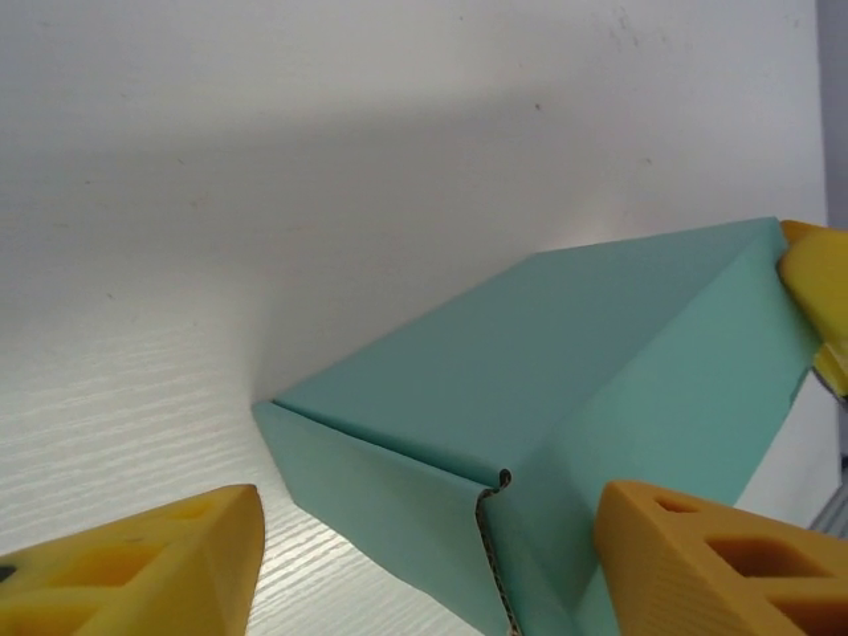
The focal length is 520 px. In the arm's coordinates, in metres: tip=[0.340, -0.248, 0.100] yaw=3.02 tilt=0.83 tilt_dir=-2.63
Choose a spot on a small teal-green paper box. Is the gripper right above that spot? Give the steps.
Small teal-green paper box: pixel (457, 447)
Where the gripper would land: (430, 510)
Error right in the image ≈ 0.003 m
Error up in the image ≈ 0.011 m
Image right, in the arm's axes = (cos(yaw), sin(yaw)) = (cos(3.02), sin(3.02)) = (-0.993, 0.121)
Image up, in the arm's axes = (-sin(yaw), cos(yaw)) = (-0.121, -0.993)
Move = error right * image right + error up * image up = 0.003 * (-0.993, 0.121) + 0.011 * (-0.121, -0.993) = (-0.004, -0.011) m
Target = tip + move = (0.340, -0.248) + (-0.004, -0.011) = (0.336, -0.259) m
Distance to move = sqrt((-0.004)^2 + (-0.011)^2) = 0.012 m
Lined up (within 0.02 m)? 0.012 < 0.02, so yes
